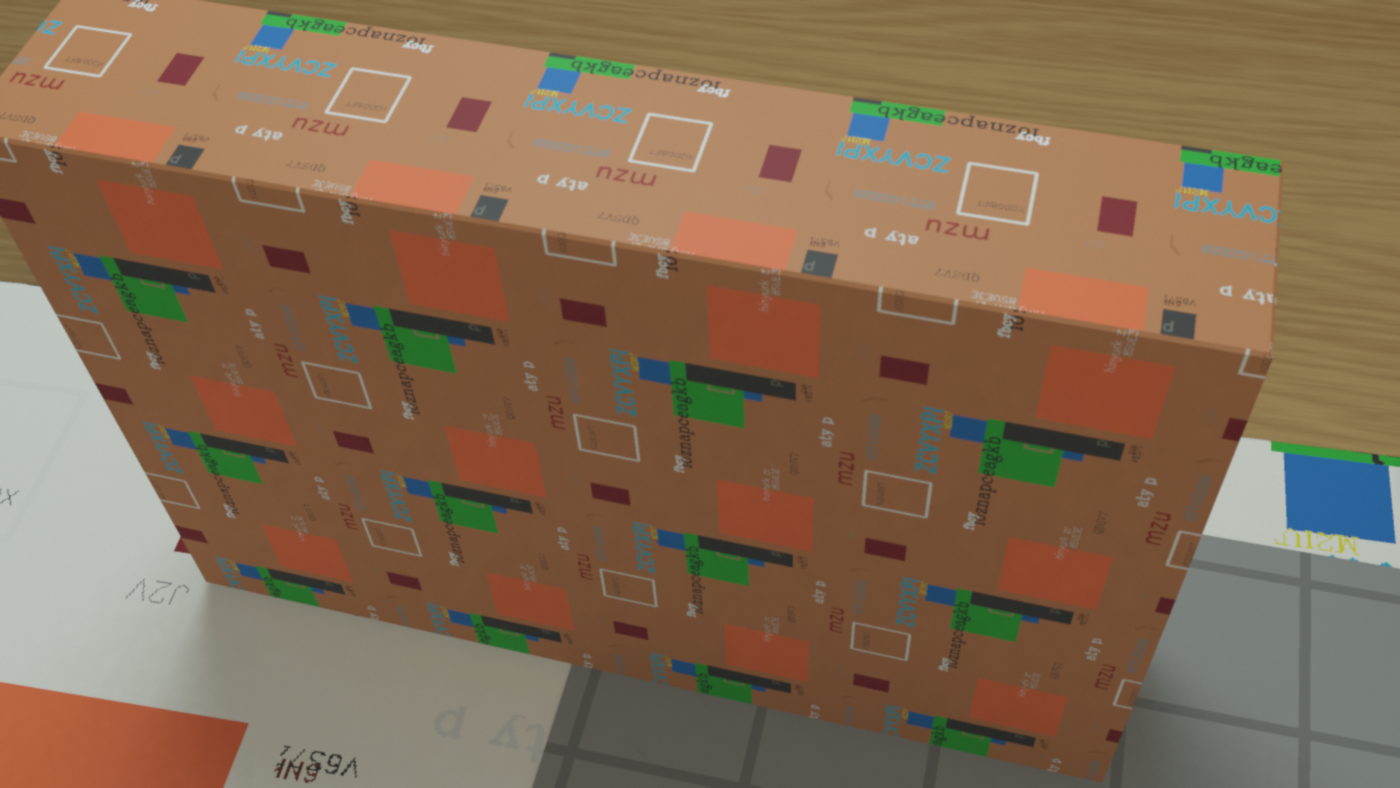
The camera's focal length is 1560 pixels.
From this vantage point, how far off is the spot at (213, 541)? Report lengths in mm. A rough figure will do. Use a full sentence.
The spot at (213, 541) sits 479 mm from the camera.
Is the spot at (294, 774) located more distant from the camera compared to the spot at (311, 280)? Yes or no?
Yes.
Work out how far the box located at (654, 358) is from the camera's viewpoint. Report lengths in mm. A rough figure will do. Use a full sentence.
Seen from the camera, the box located at (654, 358) lies at a depth of 347 mm.
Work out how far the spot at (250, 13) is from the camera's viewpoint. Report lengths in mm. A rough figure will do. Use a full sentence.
The z-distance from the camera to the spot at (250, 13) is 371 mm.
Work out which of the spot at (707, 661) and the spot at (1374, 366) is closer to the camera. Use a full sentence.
Between the spot at (707, 661) and the spot at (1374, 366), the lens is nearest to the spot at (707, 661).
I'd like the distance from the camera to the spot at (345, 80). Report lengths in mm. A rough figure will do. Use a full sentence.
The z-distance from the camera to the spot at (345, 80) is 355 mm.
